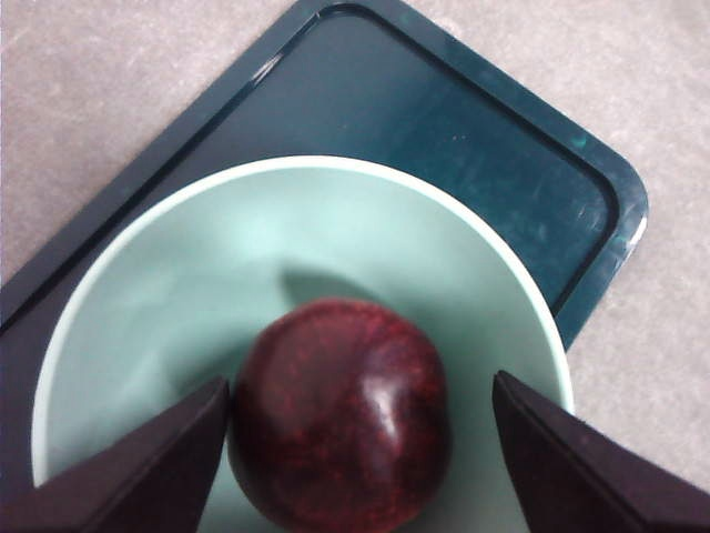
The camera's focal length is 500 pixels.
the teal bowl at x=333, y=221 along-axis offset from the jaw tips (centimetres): 4.0
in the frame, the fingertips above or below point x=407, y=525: above
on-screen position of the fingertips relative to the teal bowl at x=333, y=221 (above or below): below
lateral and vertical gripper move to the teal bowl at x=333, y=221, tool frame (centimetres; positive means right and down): (-1.0, -3.1)
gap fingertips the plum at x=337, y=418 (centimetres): 1.9
